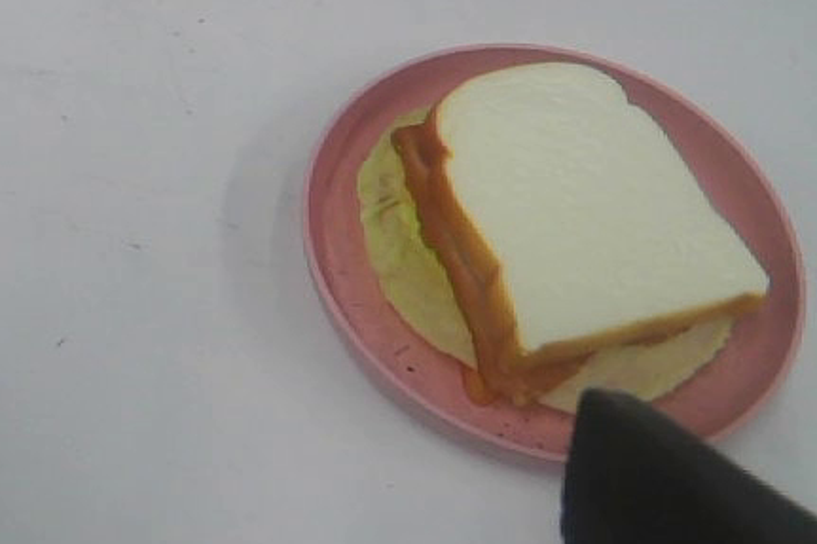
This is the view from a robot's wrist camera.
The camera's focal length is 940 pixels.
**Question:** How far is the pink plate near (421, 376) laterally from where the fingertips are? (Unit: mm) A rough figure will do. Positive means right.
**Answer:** 64

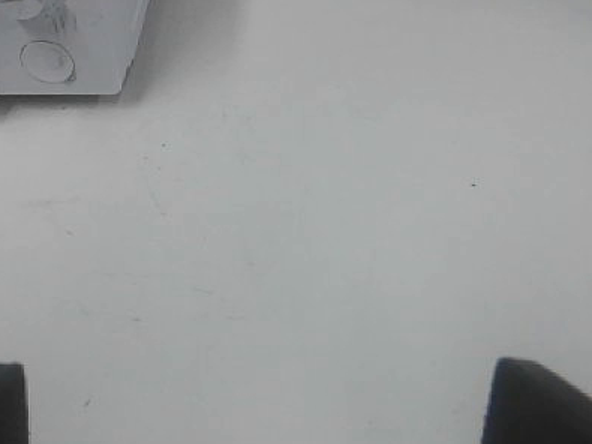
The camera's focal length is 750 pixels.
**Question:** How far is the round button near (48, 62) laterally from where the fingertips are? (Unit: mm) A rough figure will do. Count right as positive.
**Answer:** -131

